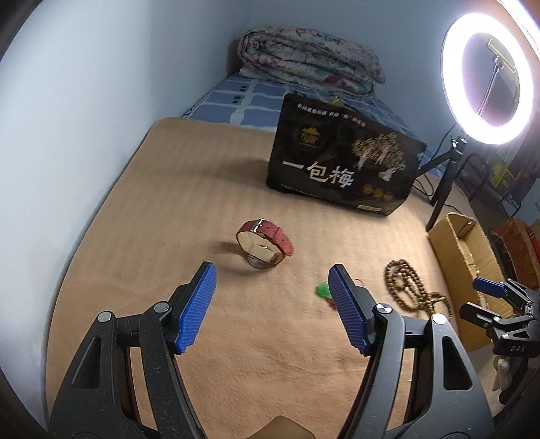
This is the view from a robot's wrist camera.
how far away is the spot at [196, 162] from the camera in this shot
(Unit: meters)
0.332
Camera-to-spot at [218, 128] range, in meters?
0.412
What's the depth to the spot at [138, 104], in meters?
0.290
Can you measure the spot at [293, 387] to the spot at [222, 296], in meters?
0.122
What's the range from the camera to the spot at [293, 387], in meters?
0.149
Depth comparison between the spot at [337, 297] and the spot at [209, 227]: which is farther?
spot at [209, 227]
Distance between the spot at [218, 128] and the spot at [209, 227] please
(Unit: meters)
0.255
Find the distance between the spot at [222, 296] and the camera. (Unit: meters)
0.201
